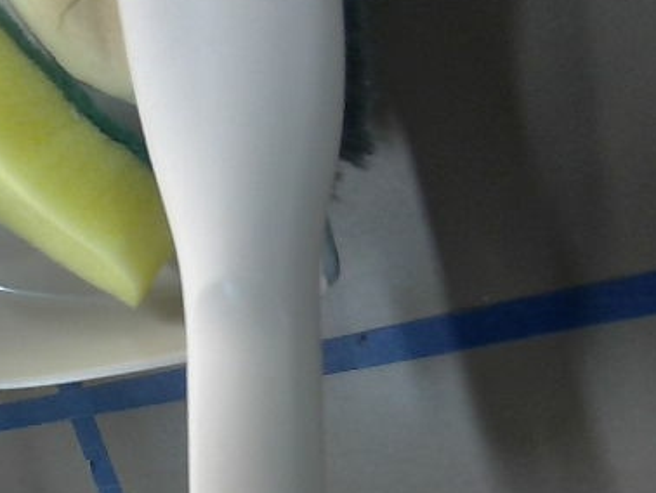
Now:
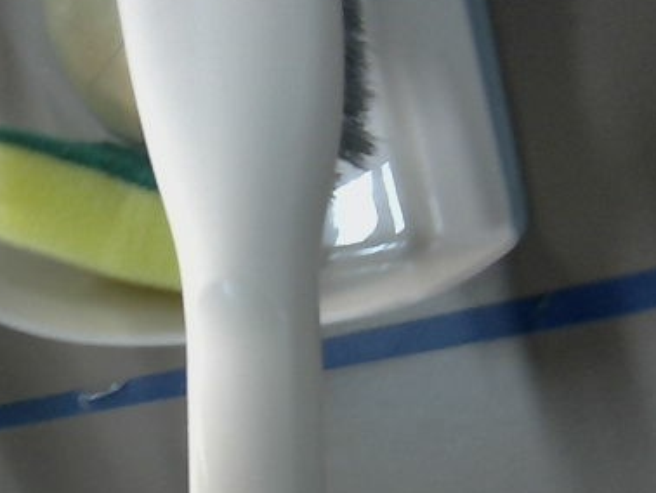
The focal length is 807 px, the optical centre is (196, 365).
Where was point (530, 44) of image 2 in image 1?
hidden
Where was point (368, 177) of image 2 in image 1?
hidden
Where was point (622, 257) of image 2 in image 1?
[432, 297]
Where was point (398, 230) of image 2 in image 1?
hidden
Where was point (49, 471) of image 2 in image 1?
out of view
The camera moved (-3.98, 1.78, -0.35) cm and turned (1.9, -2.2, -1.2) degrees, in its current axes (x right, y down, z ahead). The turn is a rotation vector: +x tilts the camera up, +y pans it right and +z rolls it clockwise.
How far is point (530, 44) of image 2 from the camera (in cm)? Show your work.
Match in image 1: hidden, so can't triangulate
Depth by eye ≈ 19.3 cm
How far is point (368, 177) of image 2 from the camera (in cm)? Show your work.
Match in image 1: hidden, so can't triangulate
Depth by eye ≈ 21.8 cm
